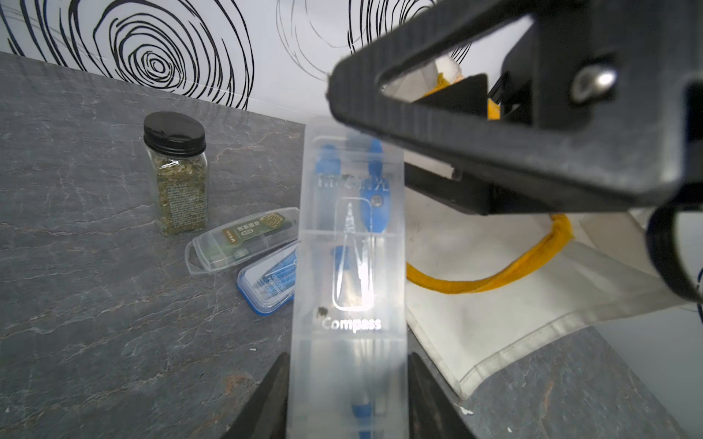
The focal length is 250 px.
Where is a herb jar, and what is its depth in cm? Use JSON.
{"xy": [174, 134], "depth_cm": 19.3}
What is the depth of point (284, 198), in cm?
35.7
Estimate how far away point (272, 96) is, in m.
0.508
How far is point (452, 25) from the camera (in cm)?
6.3
